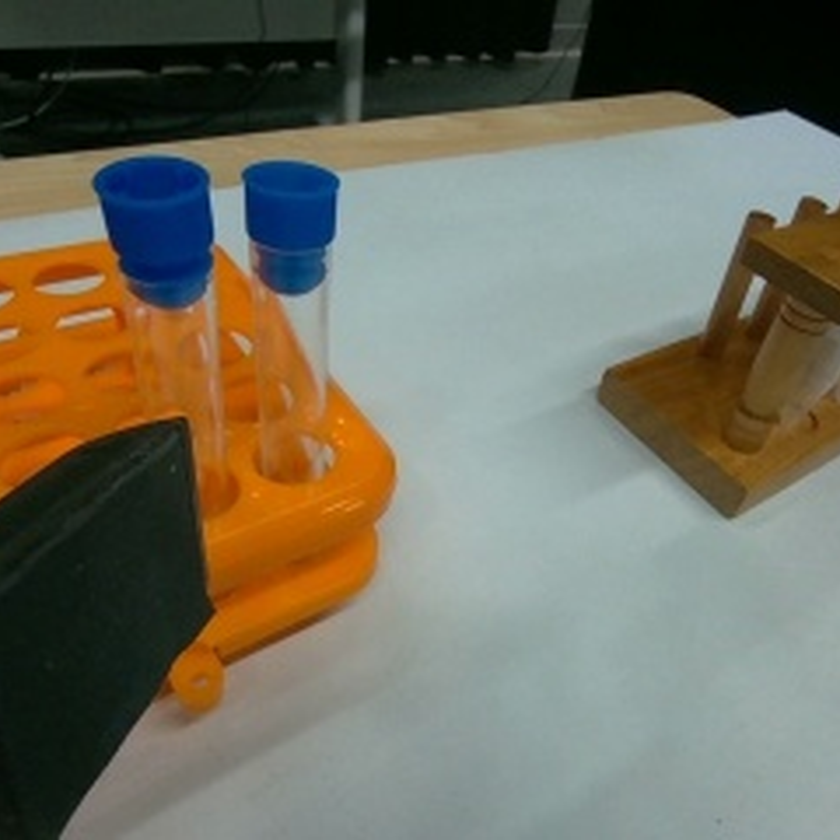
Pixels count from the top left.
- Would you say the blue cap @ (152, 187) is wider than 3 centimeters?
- No.
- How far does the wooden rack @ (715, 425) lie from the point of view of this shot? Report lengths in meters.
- 0.259 meters.
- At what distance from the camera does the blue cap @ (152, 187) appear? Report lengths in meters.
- 0.117 meters.
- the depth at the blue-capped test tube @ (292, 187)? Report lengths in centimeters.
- 12.9 centimeters.
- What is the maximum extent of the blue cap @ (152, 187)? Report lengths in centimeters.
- 2.3 centimeters.
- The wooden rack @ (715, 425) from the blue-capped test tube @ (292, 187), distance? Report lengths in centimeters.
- 17.4 centimeters.
